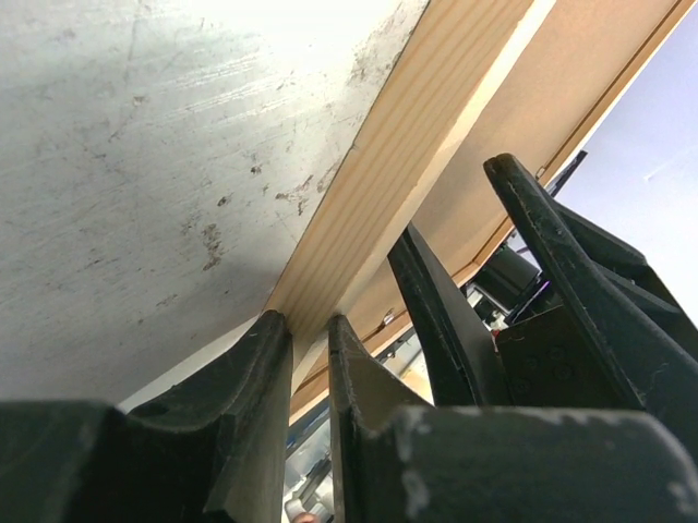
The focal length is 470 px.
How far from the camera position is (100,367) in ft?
0.33

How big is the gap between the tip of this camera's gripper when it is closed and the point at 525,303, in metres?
0.46

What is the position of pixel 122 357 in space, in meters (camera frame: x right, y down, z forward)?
(-0.052, 0.022, 0.105)

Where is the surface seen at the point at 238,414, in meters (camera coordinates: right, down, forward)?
(-0.017, 0.023, 0.070)

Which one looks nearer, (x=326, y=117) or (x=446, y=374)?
(x=326, y=117)

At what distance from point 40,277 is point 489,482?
2.77 inches

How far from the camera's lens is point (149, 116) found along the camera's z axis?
0.220ft

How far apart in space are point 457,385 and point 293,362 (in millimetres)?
50

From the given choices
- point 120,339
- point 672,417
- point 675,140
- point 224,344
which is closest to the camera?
point 120,339

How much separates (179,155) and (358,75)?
0.153 ft

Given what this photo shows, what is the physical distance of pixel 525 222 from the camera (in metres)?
0.13

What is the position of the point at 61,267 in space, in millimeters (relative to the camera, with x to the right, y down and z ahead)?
(-46, 1, 73)

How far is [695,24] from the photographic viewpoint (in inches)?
23.67

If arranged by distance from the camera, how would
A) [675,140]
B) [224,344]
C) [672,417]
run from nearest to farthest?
[672,417]
[224,344]
[675,140]

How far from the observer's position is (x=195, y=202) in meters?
0.09

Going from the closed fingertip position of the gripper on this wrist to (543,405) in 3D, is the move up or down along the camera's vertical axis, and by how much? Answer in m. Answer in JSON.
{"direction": "down", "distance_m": 0.031}

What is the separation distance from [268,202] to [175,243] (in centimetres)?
2.6

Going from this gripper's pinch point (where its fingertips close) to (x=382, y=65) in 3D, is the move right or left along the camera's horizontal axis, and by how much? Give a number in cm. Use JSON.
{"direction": "right", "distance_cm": 2.1}

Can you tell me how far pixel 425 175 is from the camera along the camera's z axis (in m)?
0.12

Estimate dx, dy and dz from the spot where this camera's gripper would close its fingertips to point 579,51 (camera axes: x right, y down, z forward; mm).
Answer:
(123, -119, 82)

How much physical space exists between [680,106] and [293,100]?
0.74 metres

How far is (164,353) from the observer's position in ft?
0.39

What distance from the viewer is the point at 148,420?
6.6 centimetres

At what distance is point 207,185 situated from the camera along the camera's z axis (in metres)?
0.09

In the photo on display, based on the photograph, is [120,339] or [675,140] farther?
[675,140]

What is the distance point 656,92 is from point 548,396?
0.66 metres
